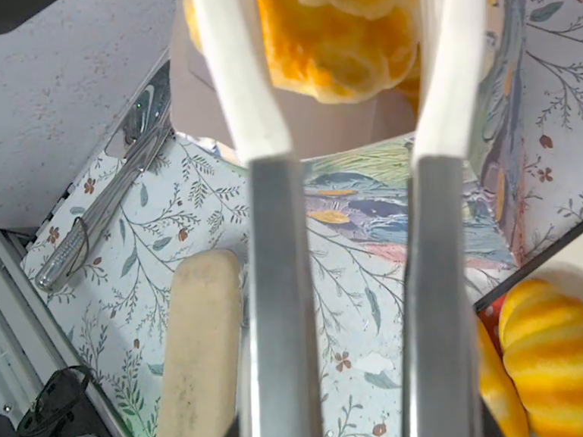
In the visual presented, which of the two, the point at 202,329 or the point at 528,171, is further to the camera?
the point at 202,329

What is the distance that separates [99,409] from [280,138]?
0.529 m

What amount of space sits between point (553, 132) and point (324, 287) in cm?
22.9

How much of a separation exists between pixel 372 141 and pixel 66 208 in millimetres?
541

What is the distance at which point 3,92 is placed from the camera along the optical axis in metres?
0.601

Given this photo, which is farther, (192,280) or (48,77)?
(48,77)

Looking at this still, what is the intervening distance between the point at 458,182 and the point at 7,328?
66.2 cm

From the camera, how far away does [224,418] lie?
43.6 cm

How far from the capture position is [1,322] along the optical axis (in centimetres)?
64.0

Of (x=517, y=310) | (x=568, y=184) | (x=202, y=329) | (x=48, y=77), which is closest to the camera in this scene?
(x=517, y=310)

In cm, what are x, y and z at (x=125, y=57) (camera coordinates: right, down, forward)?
(-20.9, -19.8, 67.0)

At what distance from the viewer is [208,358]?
44.7cm

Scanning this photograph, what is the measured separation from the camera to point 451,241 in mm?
65

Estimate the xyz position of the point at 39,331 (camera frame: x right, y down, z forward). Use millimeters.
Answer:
(-261, 104, 618)

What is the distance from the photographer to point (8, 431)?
43.8cm

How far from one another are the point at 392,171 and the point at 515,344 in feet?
0.646

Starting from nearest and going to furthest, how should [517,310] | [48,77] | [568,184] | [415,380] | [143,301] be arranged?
[415,380]
[517,310]
[568,184]
[143,301]
[48,77]

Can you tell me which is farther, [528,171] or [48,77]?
[48,77]

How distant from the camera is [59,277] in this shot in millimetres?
579

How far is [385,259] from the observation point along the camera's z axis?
0.434m

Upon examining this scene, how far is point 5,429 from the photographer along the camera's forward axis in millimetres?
437

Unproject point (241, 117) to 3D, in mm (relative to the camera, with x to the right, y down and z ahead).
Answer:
(-6, -13, 66)

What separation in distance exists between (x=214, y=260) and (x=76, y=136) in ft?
1.091
